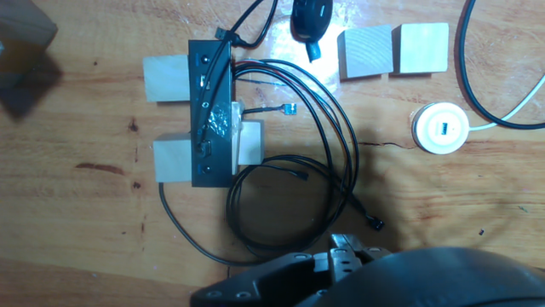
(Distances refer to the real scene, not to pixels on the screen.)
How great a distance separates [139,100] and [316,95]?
0.705 ft

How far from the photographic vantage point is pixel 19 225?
0.50 m

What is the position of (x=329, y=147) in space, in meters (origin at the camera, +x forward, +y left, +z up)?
(0.471, -0.063, 0.010)

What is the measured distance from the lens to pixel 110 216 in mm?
495

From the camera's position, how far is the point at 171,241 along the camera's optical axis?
19.62 inches

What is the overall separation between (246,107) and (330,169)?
128 millimetres

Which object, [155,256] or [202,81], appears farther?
[155,256]

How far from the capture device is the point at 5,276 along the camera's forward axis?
0.51 m

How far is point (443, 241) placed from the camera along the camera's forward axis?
0.49m

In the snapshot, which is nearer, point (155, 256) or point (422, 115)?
point (422, 115)

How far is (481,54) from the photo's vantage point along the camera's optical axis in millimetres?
449

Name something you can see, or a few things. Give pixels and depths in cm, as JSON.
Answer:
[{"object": "docking station", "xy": [211, 115], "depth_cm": 38.7}, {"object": "USB drive", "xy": [308, 20], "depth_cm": 40.5}, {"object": "white puck", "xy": [439, 128], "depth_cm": 44.4}]

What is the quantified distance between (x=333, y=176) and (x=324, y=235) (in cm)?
7.8

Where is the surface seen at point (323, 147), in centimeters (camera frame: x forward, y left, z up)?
(47.2, -5.5, 1.0)

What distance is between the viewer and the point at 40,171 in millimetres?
488

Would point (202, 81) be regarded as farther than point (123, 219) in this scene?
No

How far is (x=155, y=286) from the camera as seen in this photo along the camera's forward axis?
0.51m

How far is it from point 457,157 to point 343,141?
0.14 metres
